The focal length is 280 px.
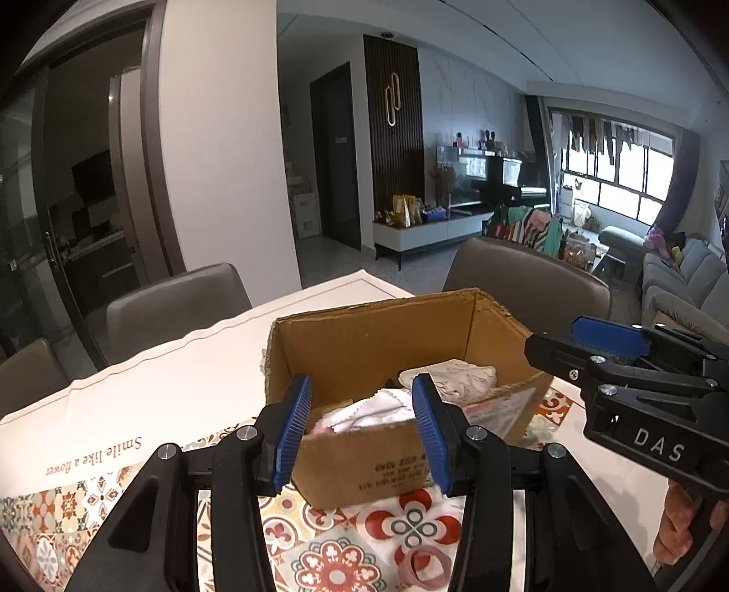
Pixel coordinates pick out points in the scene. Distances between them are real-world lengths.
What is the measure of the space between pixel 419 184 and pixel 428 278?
1.07 meters

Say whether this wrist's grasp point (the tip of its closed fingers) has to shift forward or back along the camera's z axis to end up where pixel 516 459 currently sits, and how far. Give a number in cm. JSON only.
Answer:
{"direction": "back", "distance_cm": 6.2}

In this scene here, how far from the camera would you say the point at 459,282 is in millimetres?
584

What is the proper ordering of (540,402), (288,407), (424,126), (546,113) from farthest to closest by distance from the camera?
(546,113) > (424,126) > (540,402) > (288,407)

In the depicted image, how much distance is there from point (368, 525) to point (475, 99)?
3973 mm

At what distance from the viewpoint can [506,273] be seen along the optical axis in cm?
50.0

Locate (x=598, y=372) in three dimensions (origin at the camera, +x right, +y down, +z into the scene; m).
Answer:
(0.094, 0.025, 0.079)

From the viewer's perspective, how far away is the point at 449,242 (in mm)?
2685

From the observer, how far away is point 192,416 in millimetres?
336

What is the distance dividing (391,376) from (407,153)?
8.782ft

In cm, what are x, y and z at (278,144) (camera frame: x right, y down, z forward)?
(-40.1, -80.4, 114.7)

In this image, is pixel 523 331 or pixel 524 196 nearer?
pixel 523 331

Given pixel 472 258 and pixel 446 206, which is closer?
pixel 472 258

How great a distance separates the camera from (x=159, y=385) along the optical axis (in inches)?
15.26

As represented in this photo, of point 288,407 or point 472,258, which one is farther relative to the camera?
point 472,258

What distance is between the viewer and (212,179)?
104.6 centimetres

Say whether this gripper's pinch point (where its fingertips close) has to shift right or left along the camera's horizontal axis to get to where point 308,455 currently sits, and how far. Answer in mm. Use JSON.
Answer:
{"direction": "left", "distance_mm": 34}

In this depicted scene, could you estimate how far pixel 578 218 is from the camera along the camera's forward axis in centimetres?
381.2

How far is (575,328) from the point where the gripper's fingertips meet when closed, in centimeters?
14.1

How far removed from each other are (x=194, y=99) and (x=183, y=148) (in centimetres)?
24.1

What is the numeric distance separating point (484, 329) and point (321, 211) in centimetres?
347.9

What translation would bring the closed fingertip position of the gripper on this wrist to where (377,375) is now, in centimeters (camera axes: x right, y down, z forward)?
(2.0, 4.4, 20.1)

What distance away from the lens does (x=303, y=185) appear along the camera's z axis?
3.42 meters

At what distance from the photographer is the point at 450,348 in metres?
0.34

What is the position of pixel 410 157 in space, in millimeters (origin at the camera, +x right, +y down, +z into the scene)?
(486, -1517, 2468)

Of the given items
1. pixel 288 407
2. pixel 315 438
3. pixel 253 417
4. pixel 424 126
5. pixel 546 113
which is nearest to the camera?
pixel 288 407

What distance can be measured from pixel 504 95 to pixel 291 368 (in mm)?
4558
